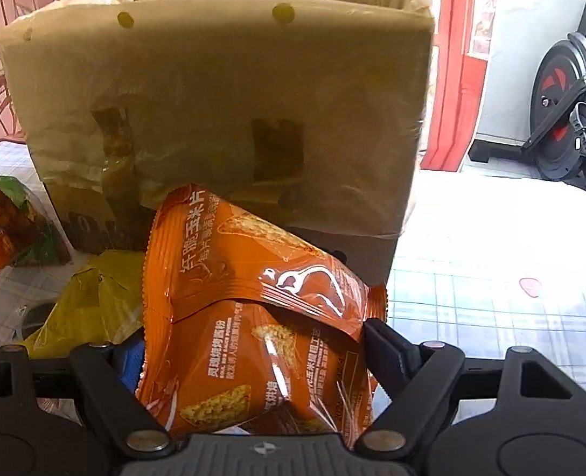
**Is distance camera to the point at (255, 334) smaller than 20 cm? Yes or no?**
Yes.

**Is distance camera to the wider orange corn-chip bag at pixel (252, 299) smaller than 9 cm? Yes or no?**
No.

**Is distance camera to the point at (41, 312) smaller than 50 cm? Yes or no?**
Yes.

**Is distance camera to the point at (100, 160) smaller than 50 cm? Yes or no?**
Yes.

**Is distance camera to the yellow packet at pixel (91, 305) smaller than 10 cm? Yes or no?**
No.

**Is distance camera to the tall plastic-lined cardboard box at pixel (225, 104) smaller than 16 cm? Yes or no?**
No.

